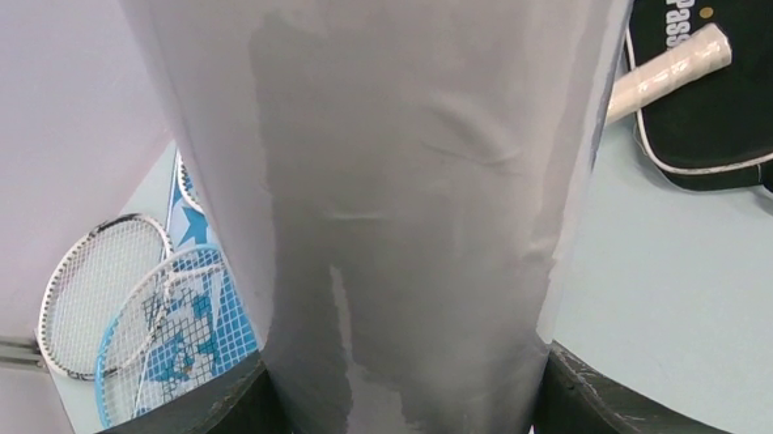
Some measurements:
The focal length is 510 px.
The TCP must translate sideways to align with the white racket handle, by 19.1 centimeters right.
The Euclidean distance from the gripper fingertips to the black cover seen at (754, 113) is 31.0 centimeters.
The estimated depth of the white racket handle from the camera is 33.7 centimeters.
